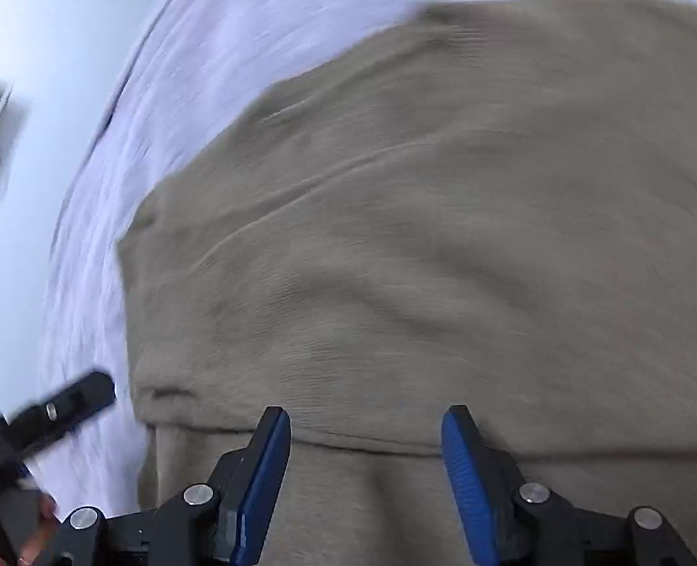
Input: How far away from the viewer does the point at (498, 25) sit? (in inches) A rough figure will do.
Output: Close to 6 inches.
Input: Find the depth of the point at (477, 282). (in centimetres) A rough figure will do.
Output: Roughly 13 centimetres from the viewpoint.
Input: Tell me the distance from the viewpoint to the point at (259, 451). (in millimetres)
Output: Somewhere near 91 millimetres.
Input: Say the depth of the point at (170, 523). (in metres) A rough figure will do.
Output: About 0.06 metres.
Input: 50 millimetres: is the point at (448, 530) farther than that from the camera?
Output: Yes
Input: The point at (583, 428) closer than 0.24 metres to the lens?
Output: Yes
